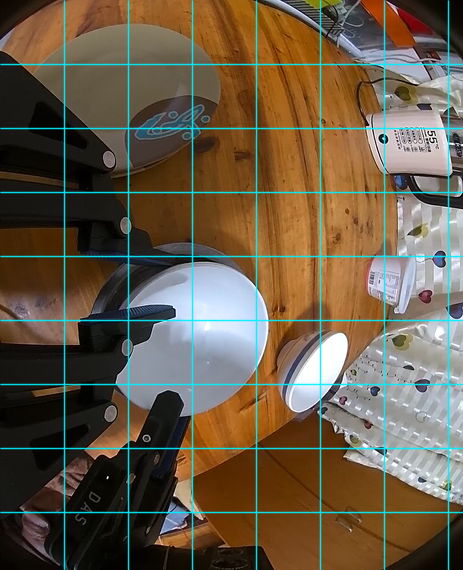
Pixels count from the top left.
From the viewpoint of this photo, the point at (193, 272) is 12.3 cm away.
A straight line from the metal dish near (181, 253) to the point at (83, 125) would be 9.3 cm long.
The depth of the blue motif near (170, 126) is 11.5 cm.
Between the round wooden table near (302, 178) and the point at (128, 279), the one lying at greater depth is the round wooden table near (302, 178).
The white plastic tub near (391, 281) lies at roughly 31.2 cm from the camera.
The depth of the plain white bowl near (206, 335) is 17.5 cm.
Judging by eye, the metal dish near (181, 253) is 13.2 cm from the camera.
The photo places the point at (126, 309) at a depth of 9.1 cm.
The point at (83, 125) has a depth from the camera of 4.9 cm.
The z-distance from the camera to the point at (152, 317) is 9.6 cm.
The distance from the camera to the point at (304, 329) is 28.4 cm.
